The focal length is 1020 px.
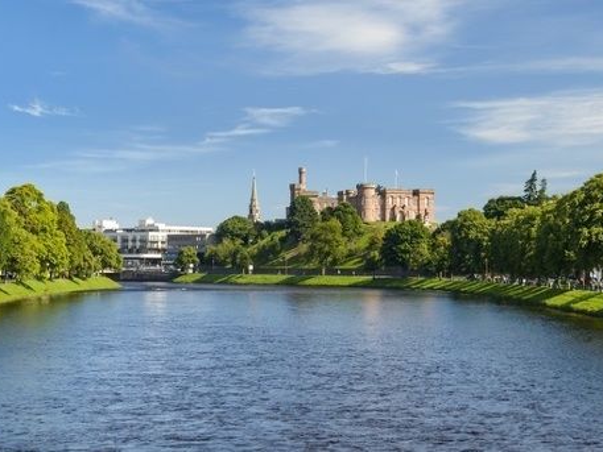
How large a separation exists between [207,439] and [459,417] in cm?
1109

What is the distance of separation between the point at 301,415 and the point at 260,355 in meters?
24.8

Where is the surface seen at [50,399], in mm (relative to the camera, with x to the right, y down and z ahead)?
(-11334, 7877, 46023)

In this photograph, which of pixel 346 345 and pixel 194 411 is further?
pixel 346 345

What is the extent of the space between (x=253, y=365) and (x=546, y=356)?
19176 mm

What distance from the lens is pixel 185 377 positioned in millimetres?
54575

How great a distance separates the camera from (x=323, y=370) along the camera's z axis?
191ft

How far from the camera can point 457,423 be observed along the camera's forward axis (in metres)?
40.2

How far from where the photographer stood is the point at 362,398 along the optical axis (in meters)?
47.2

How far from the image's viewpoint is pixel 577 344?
74.1m

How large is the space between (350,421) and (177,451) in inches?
357

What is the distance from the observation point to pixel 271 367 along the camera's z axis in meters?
59.6

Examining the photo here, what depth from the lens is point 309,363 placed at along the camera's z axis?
6216 centimetres

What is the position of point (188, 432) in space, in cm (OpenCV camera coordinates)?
(-425, 776, 3810)

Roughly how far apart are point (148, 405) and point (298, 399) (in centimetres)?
679

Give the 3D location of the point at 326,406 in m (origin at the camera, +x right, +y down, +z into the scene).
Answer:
(1.11, 7.95, 44.75)

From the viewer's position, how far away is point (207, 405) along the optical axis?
44.7 metres

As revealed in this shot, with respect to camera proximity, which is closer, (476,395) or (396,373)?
(476,395)

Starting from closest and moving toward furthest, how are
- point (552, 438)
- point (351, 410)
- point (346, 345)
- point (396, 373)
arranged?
point (552, 438)
point (351, 410)
point (396, 373)
point (346, 345)

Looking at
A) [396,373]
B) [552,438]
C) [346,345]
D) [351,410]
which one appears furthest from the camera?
[346,345]

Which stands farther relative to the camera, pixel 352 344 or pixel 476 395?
pixel 352 344

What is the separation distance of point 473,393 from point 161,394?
14798mm

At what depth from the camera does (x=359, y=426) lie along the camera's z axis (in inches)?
1573
